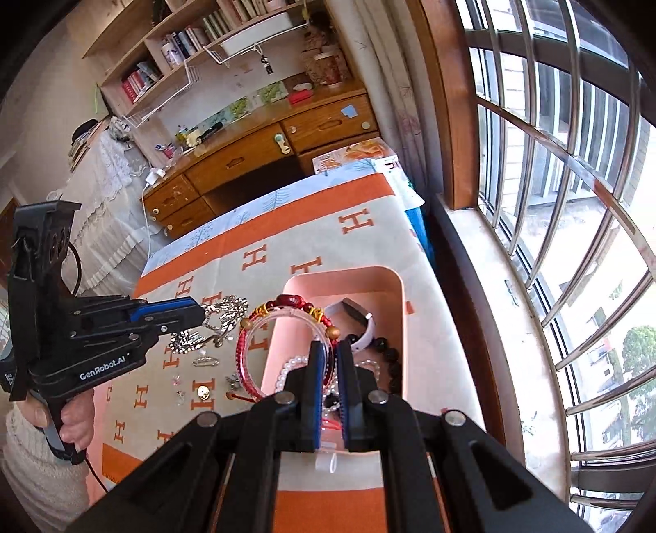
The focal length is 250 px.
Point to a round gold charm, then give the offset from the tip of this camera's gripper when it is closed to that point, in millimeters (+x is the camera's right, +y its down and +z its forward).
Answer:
[201,392], offset (-170, 110, 150)

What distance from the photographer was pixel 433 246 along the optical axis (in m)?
0.99

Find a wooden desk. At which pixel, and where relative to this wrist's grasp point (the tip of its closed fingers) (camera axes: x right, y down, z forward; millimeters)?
(253, 156), offset (-302, -543, 754)

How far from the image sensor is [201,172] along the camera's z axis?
0.92 m

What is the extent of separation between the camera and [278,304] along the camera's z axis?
0.442 feet

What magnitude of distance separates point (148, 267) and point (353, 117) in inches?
33.14

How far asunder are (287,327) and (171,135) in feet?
5.30

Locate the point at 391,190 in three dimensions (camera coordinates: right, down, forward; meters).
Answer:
(0.103, -0.151, 0.383)

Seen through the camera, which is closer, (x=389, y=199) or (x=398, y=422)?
(x=398, y=422)

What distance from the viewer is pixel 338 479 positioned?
178 millimetres

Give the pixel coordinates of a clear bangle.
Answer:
(262, 328)

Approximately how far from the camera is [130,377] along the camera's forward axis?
35.2cm

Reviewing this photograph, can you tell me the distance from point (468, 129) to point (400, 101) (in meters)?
0.28

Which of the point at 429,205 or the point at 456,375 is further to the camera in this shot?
the point at 429,205

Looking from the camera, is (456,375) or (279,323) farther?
(279,323)

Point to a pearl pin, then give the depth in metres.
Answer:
[204, 361], 0.311 metres

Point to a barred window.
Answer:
(553, 205)

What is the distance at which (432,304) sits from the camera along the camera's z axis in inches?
9.83

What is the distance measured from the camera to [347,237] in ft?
1.15

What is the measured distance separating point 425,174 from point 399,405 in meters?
1.04

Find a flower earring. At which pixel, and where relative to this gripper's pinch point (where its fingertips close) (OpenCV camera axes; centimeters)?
[233,381], offset (-11.8, 8.5, 14.6)

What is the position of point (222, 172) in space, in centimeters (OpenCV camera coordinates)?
(-45.3, -47.0, 92.7)

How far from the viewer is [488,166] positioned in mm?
604
